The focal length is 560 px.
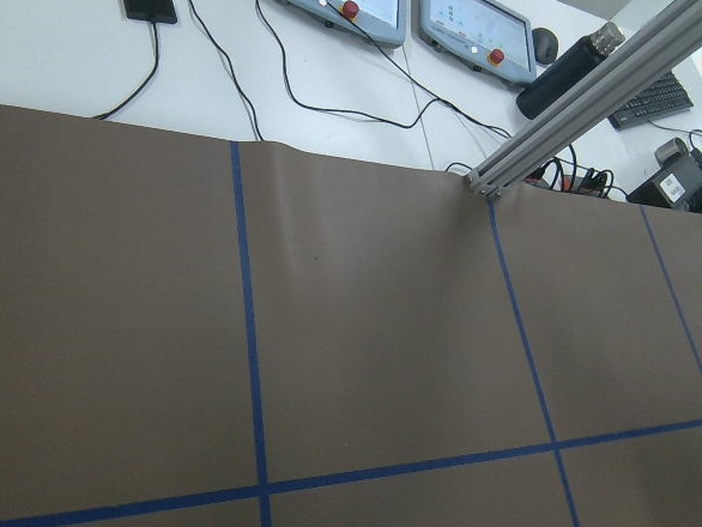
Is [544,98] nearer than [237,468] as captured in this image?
No

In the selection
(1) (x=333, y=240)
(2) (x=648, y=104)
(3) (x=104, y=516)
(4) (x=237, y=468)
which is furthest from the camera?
(2) (x=648, y=104)

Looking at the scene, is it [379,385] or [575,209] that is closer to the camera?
[379,385]

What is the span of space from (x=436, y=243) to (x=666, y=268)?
1.721 feet

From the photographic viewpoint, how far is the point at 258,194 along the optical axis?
0.666 metres

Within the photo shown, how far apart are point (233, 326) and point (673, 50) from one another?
57.1 centimetres

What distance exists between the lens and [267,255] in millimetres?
639

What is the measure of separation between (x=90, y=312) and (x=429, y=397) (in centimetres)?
38.8

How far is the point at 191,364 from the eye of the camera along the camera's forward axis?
54.8 centimetres

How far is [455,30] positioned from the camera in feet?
3.792

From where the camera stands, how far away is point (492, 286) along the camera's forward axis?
79.3 centimetres

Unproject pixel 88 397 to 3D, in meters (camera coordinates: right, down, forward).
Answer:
(-0.236, 0.120, 0.493)

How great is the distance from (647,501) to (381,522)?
42.7 centimetres

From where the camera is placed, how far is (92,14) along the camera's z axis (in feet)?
2.588

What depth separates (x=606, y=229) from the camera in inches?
38.83

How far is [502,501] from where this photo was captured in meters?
0.657

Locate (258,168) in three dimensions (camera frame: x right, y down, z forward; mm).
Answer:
(-114, -117, 682)

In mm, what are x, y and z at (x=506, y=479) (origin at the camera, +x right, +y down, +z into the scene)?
(187, 260, 671)

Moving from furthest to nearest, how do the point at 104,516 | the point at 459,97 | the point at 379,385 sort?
the point at 459,97, the point at 379,385, the point at 104,516

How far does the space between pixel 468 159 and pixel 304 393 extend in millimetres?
632

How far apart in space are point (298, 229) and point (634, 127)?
111.1 centimetres

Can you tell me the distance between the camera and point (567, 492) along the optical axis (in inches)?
27.86

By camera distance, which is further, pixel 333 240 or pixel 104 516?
pixel 333 240
